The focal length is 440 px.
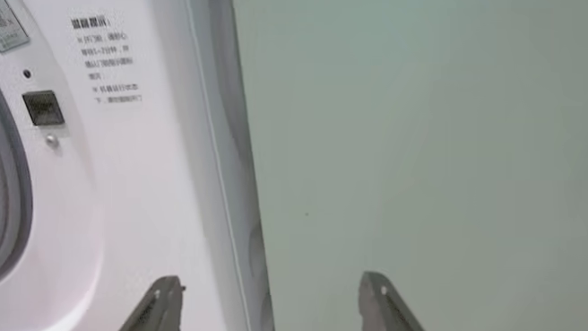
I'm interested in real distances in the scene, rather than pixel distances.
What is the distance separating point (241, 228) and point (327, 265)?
6.7 cm

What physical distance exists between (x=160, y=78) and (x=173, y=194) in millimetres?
77

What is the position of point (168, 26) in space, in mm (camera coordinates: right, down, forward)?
(-68, -74, 242)

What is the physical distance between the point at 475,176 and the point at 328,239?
0.099m

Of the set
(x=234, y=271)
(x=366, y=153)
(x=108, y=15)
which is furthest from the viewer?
(x=234, y=271)

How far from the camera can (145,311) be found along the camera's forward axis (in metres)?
0.087

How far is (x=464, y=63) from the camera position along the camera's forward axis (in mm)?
240

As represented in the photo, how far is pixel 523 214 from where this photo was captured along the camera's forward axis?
0.278m

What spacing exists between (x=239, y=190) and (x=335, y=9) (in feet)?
0.438

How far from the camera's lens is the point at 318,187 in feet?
0.919

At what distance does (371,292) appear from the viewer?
0.313ft

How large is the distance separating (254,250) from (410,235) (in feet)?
0.376

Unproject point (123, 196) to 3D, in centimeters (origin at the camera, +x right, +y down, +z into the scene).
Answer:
(-11.6, 2.2, 29.0)

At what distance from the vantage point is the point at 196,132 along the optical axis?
0.273m

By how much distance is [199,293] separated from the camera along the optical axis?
0.328 m

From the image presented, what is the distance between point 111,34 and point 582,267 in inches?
12.77

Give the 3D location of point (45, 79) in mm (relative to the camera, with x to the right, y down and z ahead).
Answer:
(-159, -55, 276)

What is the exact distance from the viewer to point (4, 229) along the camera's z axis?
0.340 meters

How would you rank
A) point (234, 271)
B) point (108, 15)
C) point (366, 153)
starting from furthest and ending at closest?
1. point (234, 271)
2. point (366, 153)
3. point (108, 15)

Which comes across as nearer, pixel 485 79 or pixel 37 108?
pixel 485 79

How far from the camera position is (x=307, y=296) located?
1.062 feet

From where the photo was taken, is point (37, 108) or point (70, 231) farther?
point (70, 231)
